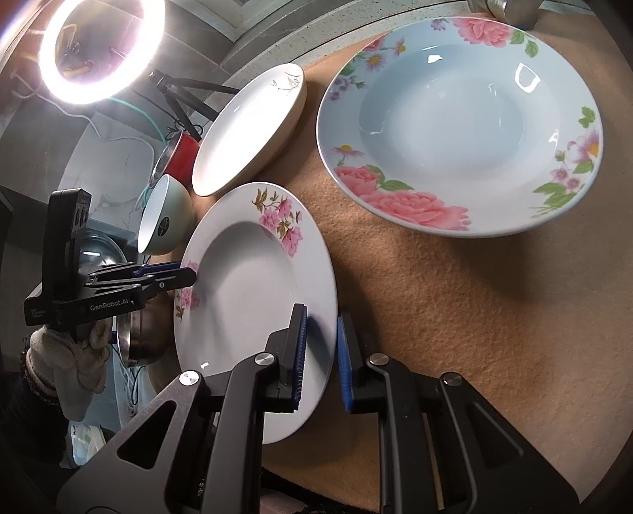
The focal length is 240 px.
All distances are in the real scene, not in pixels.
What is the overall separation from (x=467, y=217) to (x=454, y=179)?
1.48 inches

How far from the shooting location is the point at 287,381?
0.071m

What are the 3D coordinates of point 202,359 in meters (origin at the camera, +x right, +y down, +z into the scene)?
(-0.106, 0.101, 0.190)

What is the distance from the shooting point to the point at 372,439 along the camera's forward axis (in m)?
0.103

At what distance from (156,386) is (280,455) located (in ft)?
0.954

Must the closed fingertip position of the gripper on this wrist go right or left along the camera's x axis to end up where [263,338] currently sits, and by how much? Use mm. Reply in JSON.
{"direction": "left", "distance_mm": 39}

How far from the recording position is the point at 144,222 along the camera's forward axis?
29.2 centimetres

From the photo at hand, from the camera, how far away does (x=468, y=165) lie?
4.23 inches

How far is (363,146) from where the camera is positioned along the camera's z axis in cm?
13.3

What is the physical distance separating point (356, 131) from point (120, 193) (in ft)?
2.143

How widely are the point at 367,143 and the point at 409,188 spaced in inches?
1.80

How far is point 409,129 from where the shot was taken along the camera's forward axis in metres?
0.135

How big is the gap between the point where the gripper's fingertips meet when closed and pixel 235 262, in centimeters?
10.0

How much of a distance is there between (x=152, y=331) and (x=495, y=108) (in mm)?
377

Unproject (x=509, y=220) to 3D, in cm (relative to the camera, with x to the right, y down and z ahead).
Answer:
(7.1, -1.1, 6.8)

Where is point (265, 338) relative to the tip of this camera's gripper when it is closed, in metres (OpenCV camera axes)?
(-0.037, 0.025, 0.028)

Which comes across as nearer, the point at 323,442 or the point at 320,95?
the point at 323,442

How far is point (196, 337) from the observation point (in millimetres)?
201

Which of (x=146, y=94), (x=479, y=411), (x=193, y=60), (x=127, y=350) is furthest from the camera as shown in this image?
(x=193, y=60)

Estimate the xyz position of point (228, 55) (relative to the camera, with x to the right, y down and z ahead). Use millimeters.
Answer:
(-179, -393, 349)

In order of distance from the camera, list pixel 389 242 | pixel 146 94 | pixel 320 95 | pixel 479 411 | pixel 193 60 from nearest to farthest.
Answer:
pixel 479 411 < pixel 389 242 < pixel 320 95 < pixel 146 94 < pixel 193 60

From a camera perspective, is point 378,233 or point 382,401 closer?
point 382,401

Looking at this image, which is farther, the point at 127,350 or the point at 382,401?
the point at 127,350

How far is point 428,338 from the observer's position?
10.4cm

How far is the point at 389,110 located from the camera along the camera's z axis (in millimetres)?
140

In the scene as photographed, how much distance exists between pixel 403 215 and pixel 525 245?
2.59 inches

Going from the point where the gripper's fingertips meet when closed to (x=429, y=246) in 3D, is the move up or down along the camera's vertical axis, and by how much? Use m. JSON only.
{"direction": "up", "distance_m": 0.039}
